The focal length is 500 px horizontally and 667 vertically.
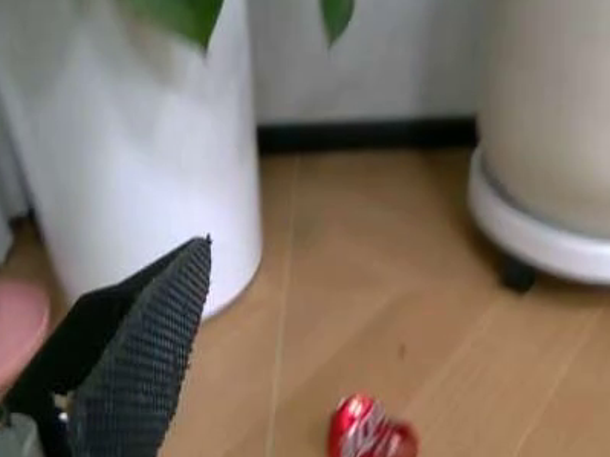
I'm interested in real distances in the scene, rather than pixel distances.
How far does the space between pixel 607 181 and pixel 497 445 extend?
0.325m

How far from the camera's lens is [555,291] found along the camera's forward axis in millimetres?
802

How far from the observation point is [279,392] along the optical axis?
715mm

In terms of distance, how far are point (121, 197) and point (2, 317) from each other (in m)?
0.309

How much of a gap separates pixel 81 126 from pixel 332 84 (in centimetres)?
63.7

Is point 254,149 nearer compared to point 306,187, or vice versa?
point 254,149

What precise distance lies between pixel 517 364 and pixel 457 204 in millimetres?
371

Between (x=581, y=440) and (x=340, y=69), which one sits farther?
(x=340, y=69)

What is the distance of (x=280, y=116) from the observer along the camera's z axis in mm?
1212

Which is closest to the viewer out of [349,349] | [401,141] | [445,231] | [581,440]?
[581,440]

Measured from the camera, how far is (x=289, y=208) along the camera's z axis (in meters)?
1.053

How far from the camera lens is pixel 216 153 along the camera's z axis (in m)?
0.739

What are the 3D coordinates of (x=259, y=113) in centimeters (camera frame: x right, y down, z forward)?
(-10.6, -20.7, 121.1)

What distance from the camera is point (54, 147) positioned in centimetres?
68.9

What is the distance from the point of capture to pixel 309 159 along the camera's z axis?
119.9cm

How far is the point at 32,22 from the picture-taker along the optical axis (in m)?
0.619

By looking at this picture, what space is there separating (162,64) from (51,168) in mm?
196

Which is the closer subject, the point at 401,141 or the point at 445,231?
the point at 445,231

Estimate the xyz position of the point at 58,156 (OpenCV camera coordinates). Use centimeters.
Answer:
(-32.2, -7.1, 69.3)

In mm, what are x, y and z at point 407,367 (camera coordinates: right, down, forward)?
(154, 157, 720)

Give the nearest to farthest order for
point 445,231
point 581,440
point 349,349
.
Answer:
1. point 581,440
2. point 349,349
3. point 445,231

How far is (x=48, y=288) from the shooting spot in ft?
3.022

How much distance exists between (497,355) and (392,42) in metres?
0.629
